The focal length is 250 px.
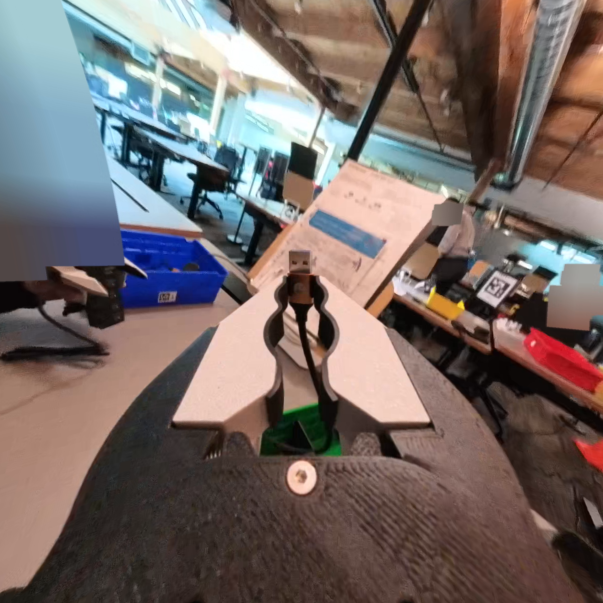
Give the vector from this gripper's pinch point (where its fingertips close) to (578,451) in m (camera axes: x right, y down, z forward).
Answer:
(2.595, 1.421, 2.216)

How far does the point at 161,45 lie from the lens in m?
4.816

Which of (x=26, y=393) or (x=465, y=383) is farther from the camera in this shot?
(x=465, y=383)

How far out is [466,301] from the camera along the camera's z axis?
2.493 metres

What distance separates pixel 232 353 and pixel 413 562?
2.51 inches

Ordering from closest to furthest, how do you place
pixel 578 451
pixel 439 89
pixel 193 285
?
1. pixel 193 285
2. pixel 578 451
3. pixel 439 89

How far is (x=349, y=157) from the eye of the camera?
0.925 m

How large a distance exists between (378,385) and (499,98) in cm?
487.8

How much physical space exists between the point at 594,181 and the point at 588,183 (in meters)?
0.118

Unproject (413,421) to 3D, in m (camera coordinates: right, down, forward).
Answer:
(0.028, 0.030, 0.064)

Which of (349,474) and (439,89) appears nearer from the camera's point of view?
(349,474)

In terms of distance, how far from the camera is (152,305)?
60.1 centimetres

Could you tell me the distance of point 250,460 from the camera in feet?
0.172

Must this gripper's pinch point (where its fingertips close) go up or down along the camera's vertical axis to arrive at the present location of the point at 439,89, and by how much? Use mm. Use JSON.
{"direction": "up", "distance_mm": 3812}

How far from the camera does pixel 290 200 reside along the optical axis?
7.410 feet

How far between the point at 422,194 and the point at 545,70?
3.018m

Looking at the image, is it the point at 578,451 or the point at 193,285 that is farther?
the point at 578,451

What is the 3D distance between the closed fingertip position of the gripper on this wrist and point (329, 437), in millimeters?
347

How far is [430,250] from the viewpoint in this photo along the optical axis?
1586 millimetres

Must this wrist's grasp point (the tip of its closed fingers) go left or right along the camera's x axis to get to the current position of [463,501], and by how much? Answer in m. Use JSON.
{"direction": "right", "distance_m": 0.030}

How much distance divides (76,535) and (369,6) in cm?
567.8

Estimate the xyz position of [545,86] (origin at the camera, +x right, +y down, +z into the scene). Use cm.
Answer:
(232.9, -205.2, 241.9)

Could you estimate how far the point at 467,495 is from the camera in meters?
0.050

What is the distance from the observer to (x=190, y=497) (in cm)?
4.7

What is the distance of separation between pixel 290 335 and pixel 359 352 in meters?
0.639

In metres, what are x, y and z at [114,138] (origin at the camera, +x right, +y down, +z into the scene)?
(-3.424, -2.992, 4.631)

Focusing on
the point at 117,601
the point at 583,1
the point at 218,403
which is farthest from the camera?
the point at 583,1
